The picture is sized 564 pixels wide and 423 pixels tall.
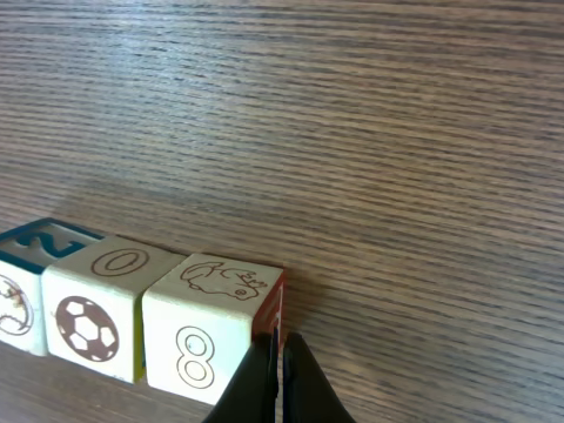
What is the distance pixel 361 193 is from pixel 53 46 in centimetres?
10.4

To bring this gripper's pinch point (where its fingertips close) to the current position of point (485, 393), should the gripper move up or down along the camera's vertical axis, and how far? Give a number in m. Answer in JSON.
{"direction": "down", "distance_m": 0.018}

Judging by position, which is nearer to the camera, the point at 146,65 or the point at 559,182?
the point at 559,182

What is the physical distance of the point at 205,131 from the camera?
110 mm

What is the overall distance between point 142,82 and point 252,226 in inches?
2.09

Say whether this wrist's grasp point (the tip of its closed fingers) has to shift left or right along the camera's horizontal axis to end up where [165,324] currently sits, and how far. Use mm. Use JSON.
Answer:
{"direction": "left", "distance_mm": 29}

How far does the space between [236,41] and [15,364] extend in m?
0.172

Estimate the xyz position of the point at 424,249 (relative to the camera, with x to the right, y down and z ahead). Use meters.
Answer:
(0.038, 0.010, 0.102)

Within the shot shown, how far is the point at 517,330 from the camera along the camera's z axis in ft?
0.332

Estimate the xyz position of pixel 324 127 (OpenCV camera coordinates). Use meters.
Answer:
(0.011, -0.022, 0.100)

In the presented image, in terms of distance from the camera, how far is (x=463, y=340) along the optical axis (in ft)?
0.349

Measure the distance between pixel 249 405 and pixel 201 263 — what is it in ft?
0.200

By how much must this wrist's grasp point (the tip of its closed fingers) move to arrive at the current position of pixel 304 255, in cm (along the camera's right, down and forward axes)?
(0.8, -2.2, 1.8)

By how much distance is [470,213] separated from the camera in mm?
96

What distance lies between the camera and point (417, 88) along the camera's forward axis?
9.1 centimetres

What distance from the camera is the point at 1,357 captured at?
172 mm

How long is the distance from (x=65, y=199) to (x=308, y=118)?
0.300ft

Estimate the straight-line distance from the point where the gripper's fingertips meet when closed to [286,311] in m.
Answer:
0.026

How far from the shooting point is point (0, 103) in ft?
0.424

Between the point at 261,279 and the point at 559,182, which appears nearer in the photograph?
the point at 559,182

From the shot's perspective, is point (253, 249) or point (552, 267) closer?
point (552, 267)

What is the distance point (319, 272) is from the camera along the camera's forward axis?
0.371 feet

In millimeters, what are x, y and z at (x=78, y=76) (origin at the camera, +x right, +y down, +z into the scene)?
(-63, -42, 117)

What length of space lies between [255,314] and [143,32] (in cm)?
8.4

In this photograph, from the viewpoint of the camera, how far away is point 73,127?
0.404ft
